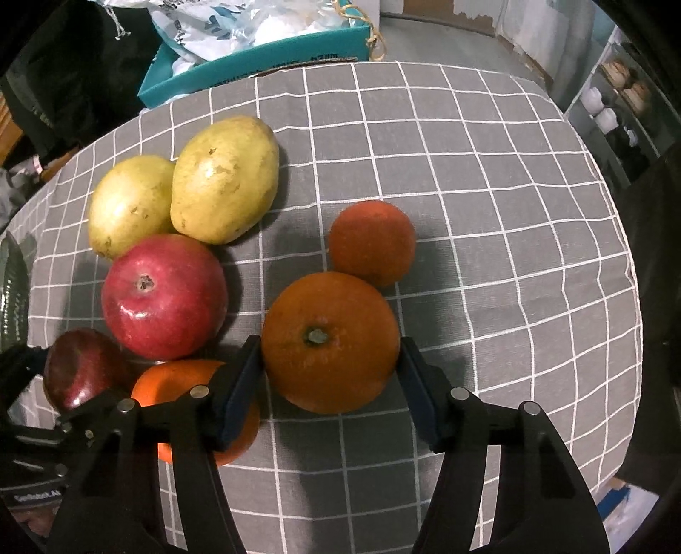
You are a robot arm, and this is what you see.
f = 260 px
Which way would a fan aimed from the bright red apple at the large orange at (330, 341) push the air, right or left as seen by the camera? Right.
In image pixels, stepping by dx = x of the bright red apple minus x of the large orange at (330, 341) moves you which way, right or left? Left.
